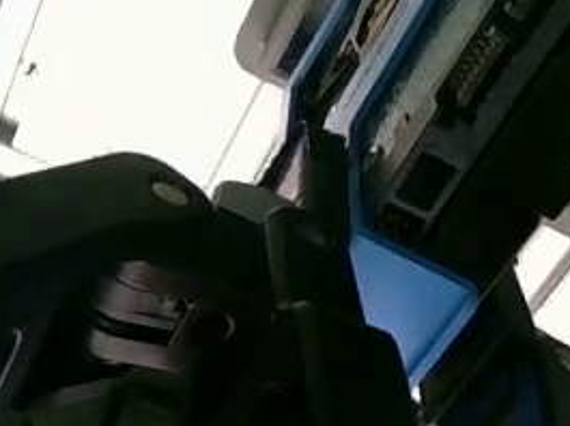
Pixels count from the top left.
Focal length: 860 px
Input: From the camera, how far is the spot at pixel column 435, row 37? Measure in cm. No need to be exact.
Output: Looking through the camera, the spot at pixel column 435, row 37 is about 14 centimeters away.
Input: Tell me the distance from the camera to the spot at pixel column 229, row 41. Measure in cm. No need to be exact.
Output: The spot at pixel column 229, row 41 appears at a camera distance of 34 centimeters.
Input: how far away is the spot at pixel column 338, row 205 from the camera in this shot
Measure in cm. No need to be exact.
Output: The distance from the camera to the spot at pixel column 338, row 205 comes out to 13 centimeters.
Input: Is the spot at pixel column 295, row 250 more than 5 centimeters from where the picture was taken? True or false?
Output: True
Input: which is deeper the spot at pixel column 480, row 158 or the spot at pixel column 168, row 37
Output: Depth comparison of the spot at pixel column 480, row 158 and the spot at pixel column 168, row 37: the farther is the spot at pixel column 168, row 37.
